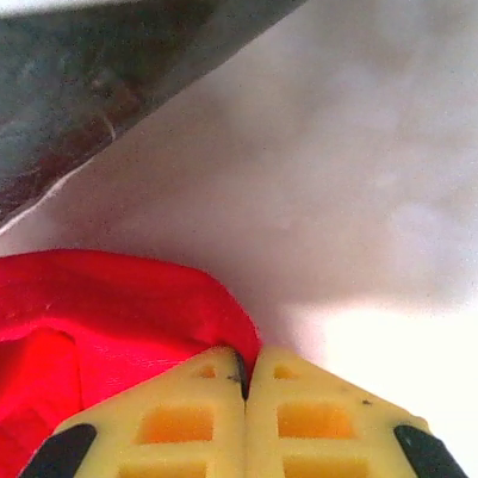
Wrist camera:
| fingertips to the red cloth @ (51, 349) (millimeters) | 59 |
